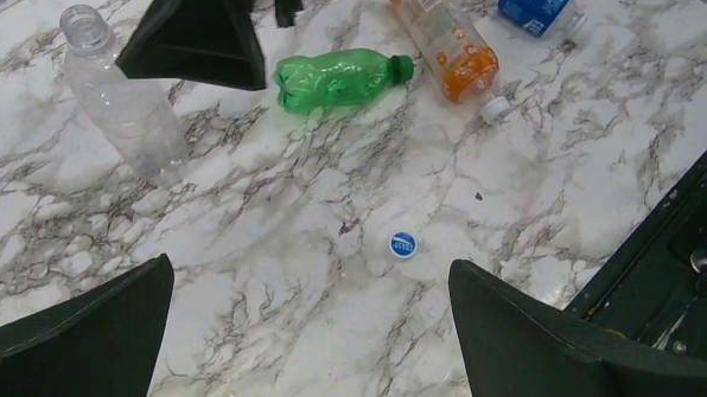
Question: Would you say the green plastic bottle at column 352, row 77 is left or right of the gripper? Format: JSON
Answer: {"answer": "right"}

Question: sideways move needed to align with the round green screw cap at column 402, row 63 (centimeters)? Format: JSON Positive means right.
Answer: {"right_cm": 8.9}

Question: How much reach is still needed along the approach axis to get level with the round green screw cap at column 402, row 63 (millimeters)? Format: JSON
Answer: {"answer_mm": 389}

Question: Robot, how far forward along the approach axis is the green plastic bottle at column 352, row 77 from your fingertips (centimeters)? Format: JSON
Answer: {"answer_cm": 35.4}

